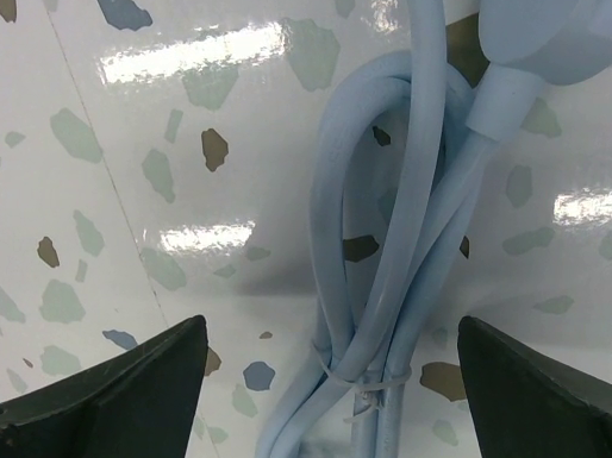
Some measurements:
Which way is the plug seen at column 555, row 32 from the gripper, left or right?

Right

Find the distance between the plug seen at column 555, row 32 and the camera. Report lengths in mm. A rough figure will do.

81 mm

